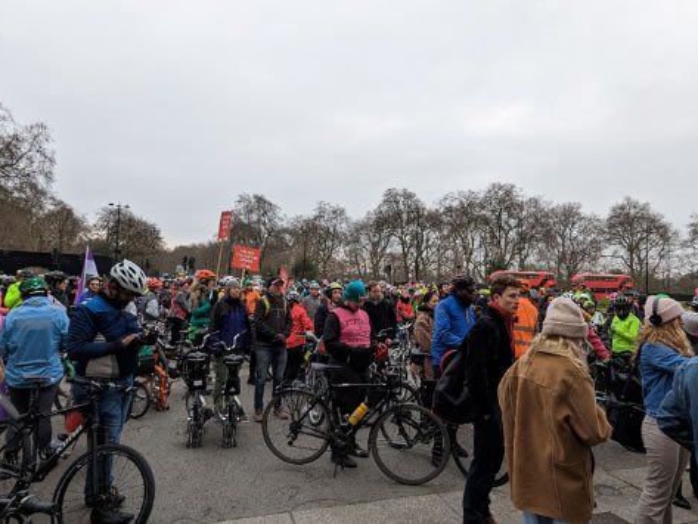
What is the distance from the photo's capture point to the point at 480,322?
326cm

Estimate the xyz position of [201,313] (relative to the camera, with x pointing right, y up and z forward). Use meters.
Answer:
(-2.60, -0.91, 8.31)

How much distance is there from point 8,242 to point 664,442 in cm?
4775

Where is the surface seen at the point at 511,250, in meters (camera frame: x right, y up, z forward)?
(17.68, 1.28, 50.06)

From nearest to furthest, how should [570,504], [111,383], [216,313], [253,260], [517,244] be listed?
[570,504] → [111,383] → [216,313] → [253,260] → [517,244]

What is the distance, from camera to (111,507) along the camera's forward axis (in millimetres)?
3389

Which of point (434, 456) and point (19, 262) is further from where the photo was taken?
point (19, 262)

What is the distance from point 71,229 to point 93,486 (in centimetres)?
5836

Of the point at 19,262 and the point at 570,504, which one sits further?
the point at 19,262

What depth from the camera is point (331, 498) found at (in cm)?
406

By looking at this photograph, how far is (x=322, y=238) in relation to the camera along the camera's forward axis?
178 ft

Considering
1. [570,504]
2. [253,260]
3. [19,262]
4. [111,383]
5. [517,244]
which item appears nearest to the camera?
[570,504]

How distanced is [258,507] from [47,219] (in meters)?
52.4

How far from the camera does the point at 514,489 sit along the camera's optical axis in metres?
2.46

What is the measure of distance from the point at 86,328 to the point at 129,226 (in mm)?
54115

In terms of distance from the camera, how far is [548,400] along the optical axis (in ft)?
7.54

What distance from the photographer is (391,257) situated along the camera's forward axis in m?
52.1

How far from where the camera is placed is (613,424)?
14.0 ft

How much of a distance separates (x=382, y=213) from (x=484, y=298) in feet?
138

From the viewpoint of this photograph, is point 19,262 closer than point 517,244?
Yes

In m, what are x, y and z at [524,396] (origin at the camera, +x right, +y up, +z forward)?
(0.92, -0.70, 2.40)

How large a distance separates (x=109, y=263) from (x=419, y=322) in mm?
42770

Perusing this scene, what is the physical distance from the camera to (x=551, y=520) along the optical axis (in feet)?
7.84
